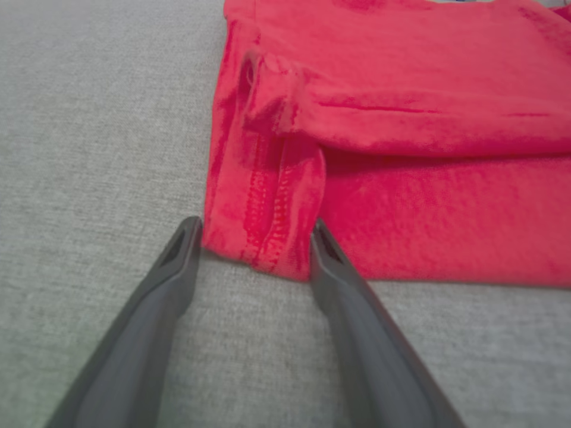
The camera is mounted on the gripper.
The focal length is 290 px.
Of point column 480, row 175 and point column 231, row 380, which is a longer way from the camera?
Point column 480, row 175
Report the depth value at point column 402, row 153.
109 mm
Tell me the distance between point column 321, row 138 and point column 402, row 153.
32 mm
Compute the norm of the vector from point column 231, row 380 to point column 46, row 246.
74 mm
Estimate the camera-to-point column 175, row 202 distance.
101 mm
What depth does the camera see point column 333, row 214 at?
102 mm
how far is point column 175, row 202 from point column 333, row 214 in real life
56 mm
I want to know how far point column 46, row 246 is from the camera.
89 mm
